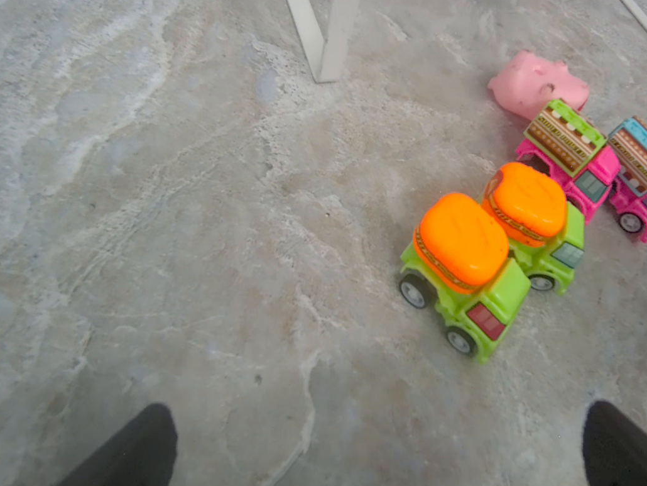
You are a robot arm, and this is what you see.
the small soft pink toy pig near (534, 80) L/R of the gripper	right
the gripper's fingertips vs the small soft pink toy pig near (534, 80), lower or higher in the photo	lower
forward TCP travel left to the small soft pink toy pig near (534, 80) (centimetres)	15.3
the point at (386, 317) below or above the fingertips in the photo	above
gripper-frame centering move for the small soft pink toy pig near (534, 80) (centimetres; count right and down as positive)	(8.1, -3.4)
